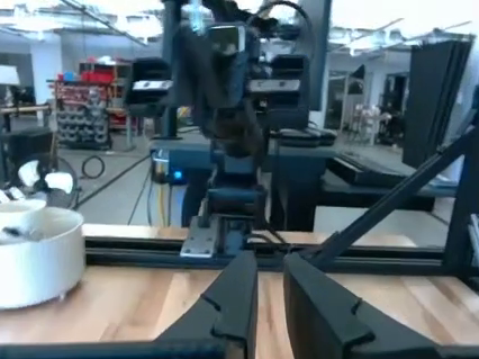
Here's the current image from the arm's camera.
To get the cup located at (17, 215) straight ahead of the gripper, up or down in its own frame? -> down
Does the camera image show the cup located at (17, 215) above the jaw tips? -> yes
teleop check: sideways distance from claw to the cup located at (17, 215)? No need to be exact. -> 11 in to the left
